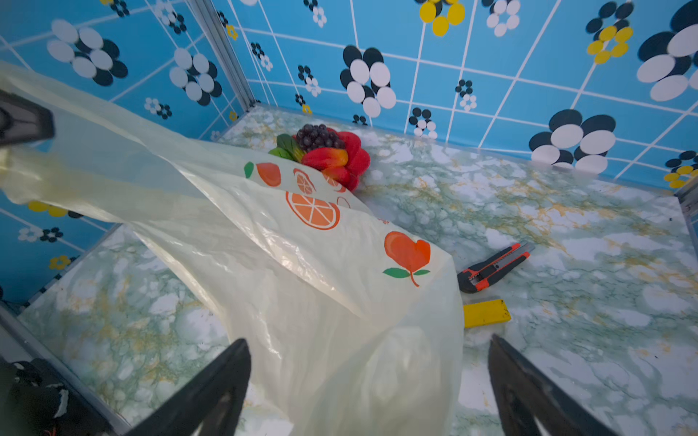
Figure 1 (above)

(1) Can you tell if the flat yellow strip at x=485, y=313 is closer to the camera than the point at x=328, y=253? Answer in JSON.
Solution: {"answer": false}
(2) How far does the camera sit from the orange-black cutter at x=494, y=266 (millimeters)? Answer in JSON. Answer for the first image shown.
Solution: {"answer_mm": 418}
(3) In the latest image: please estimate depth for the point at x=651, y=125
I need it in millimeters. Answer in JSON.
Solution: {"answer_mm": 457}
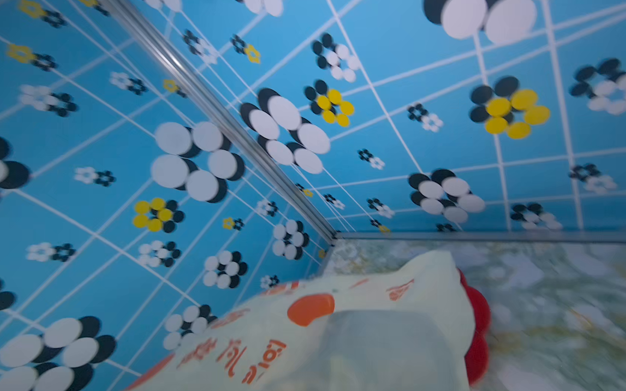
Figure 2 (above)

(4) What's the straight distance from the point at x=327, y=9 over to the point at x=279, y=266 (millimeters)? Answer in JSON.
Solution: {"answer_mm": 675}
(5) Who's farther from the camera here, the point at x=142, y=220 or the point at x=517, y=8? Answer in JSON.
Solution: {"answer": "point at x=142, y=220"}
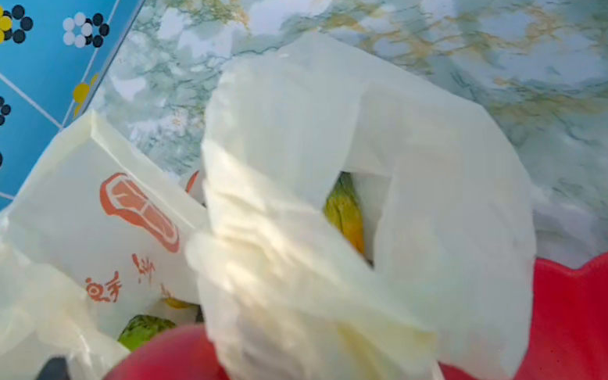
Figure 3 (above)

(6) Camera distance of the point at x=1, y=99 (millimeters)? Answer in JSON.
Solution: {"answer_mm": 601}
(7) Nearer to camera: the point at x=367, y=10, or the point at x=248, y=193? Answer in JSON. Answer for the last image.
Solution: {"answer": "point at x=248, y=193"}
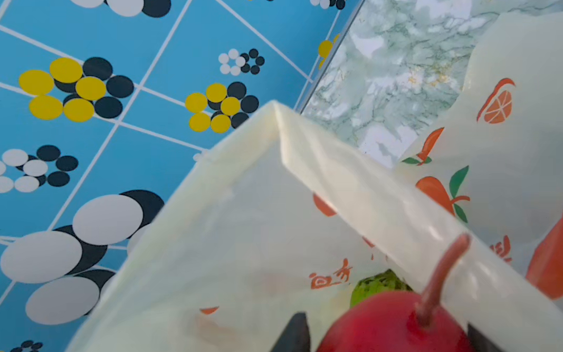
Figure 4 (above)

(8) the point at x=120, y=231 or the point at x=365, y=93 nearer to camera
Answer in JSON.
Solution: {"answer": "point at x=365, y=93"}
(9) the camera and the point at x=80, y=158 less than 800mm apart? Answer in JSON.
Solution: {"answer": true}
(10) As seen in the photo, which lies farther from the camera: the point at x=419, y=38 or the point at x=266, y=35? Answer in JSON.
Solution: {"answer": "point at x=266, y=35"}
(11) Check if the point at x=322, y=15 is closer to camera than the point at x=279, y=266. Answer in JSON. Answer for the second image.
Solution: {"answer": true}
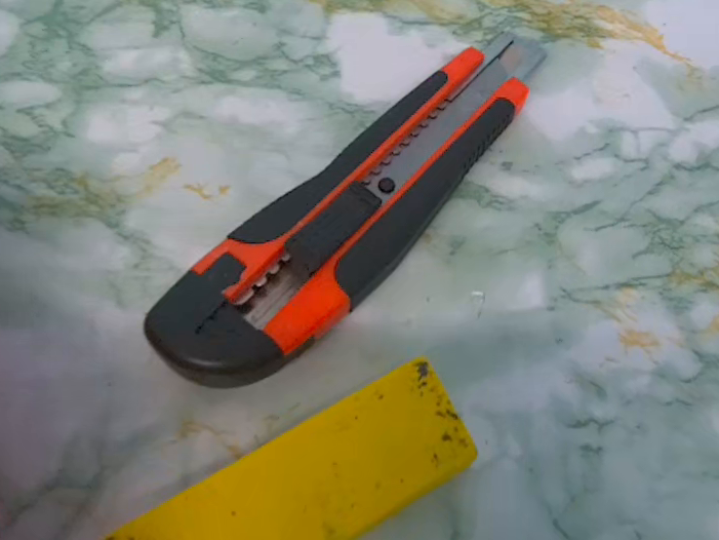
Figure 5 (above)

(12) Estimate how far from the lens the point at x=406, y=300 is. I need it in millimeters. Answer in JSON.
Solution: {"answer_mm": 216}
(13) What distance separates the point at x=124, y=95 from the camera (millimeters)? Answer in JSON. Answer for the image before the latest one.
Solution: {"answer_mm": 515}
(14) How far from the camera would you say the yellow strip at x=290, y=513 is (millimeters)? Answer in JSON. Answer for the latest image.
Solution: {"answer_mm": 179}
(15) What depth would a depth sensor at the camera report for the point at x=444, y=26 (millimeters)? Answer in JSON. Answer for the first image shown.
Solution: {"answer_mm": 489}
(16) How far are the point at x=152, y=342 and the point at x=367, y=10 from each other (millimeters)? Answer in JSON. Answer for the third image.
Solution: {"answer_mm": 424}
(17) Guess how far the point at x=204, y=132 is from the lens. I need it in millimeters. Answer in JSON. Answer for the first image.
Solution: {"answer_mm": 772}
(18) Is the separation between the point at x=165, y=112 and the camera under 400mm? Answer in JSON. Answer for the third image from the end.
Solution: {"answer": false}
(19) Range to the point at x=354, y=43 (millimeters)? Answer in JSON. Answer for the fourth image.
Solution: {"answer_mm": 461}
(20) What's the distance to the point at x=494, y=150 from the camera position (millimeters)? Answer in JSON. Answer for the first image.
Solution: {"answer_mm": 624}
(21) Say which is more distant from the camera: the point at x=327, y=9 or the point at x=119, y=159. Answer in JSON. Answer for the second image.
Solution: {"answer": "point at x=119, y=159"}
